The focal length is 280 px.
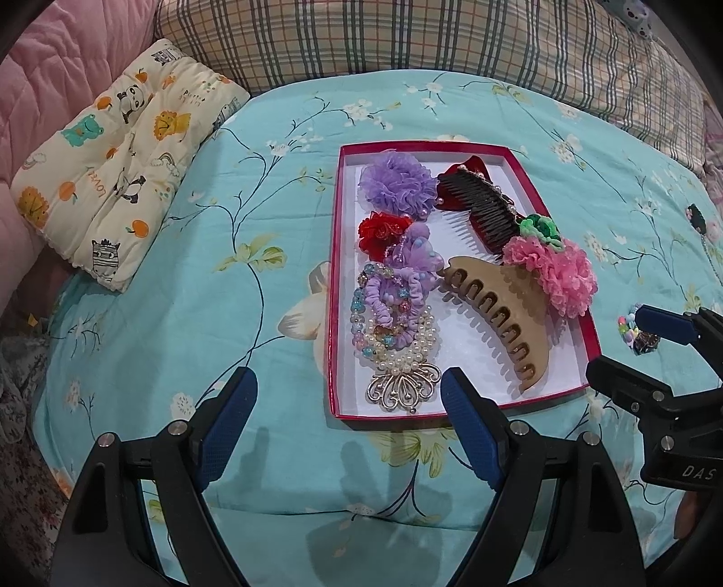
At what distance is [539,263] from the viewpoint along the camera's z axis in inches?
6.29

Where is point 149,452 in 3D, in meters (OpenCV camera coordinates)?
(-0.060, 0.047, 0.059)

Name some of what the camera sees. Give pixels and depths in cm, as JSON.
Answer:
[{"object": "red-rimmed tray", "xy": [335, 252], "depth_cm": 22.1}]

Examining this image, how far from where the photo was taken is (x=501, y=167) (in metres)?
0.29

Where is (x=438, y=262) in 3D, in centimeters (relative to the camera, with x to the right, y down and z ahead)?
(6.4, -2.4, 18.7)

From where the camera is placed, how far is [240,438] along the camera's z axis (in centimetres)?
17.9

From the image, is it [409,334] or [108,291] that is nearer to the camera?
[409,334]

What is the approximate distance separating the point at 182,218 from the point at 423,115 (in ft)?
1.18

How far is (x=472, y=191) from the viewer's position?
0.24 m

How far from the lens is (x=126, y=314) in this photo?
0.823ft

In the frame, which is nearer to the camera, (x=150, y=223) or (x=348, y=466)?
(x=348, y=466)

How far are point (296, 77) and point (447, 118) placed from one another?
0.29m

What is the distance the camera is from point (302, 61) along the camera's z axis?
0.36 m

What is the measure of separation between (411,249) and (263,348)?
13.8 centimetres

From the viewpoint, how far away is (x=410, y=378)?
0.18 m

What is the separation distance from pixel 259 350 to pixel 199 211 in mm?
213

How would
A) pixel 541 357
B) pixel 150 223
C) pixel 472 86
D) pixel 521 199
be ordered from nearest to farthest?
pixel 541 357, pixel 521 199, pixel 150 223, pixel 472 86

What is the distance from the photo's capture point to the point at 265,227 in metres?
0.28
